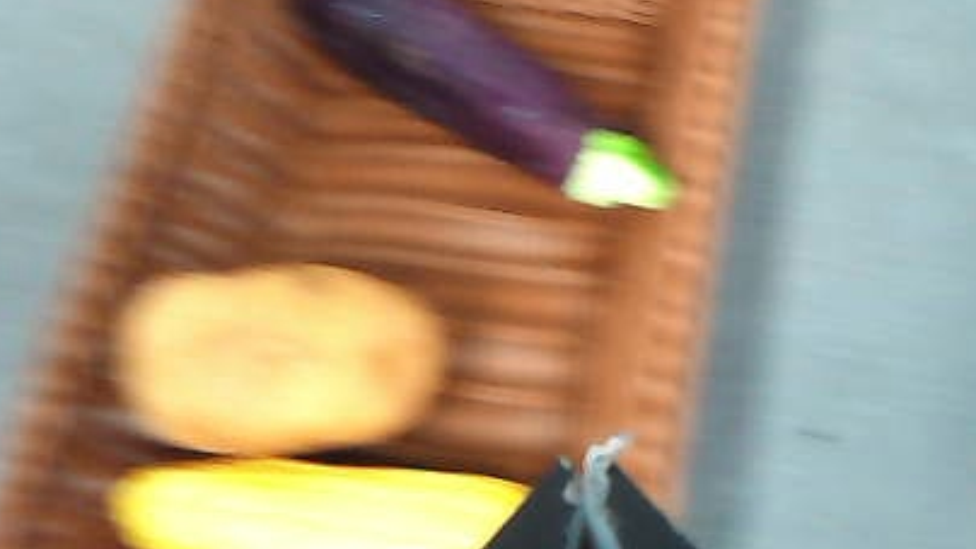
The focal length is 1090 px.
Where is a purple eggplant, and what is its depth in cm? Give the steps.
Pixel: (448, 64)
Endpoints: (452, 132), (513, 39)
Size in the image = √((513 − 452)² + (132 − 39)²) = 111 px
Physical size ≈ 3.9 cm
Depth = focal length × physical size / size in the image = 1090 × 3.9 / 111 = 38.3 cm
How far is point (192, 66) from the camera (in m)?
0.370
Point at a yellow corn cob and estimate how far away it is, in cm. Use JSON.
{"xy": [317, 530], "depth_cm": 31.3}
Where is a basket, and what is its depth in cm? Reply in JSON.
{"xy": [221, 163], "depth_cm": 38.0}
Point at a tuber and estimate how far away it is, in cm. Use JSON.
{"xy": [279, 356], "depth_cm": 31.4}
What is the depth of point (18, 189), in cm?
42.1
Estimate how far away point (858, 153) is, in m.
0.404
